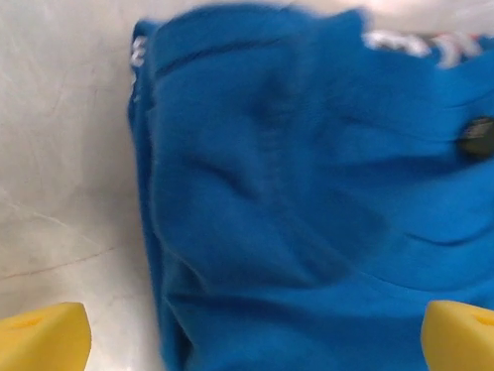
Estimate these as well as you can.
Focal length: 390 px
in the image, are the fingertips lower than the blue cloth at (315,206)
Yes.
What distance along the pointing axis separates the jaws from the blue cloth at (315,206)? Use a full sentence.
The approach depth from the fingertips to the blue cloth at (315,206) is about 2 cm.
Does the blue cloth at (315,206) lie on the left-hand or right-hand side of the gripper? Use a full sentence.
From the hand's current position, the blue cloth at (315,206) is to the right.
